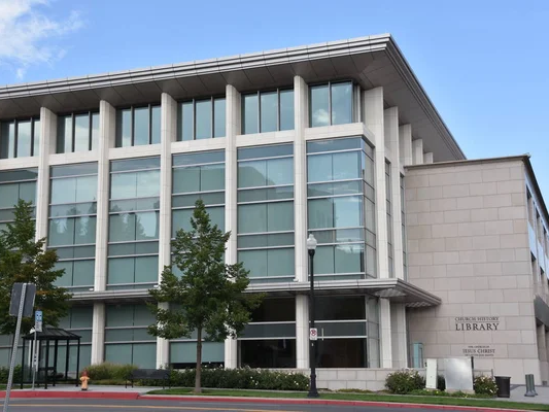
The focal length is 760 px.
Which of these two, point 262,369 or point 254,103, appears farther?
point 254,103

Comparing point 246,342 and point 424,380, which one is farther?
point 246,342

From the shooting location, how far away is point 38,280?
35.0 meters

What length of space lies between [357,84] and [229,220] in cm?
998

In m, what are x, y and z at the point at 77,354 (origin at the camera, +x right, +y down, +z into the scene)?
(-9.80, 7.41, 37.76)

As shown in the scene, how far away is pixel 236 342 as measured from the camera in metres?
38.7

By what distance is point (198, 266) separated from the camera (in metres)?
30.9

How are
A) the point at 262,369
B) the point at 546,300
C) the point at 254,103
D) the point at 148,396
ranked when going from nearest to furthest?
the point at 148,396 < the point at 262,369 < the point at 254,103 < the point at 546,300

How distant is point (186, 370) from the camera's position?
34.9 metres

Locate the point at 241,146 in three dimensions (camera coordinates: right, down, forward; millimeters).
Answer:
(-1773, -3186, 40889)

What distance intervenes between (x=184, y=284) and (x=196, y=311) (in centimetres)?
140

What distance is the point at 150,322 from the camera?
40.6 metres

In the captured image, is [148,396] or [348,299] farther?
[348,299]

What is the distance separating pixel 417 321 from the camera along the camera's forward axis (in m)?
44.5

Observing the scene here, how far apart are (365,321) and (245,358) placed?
252 inches

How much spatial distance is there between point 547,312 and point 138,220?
95.8 ft

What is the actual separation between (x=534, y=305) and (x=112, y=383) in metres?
23.5

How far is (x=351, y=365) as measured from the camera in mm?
37234

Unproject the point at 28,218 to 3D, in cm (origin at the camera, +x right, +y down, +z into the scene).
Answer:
(-1189, 62, 3658)

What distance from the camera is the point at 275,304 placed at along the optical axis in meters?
38.9

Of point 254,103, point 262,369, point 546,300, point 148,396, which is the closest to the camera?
point 148,396

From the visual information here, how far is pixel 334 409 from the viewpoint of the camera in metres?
23.8

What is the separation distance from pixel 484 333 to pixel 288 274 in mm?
12172
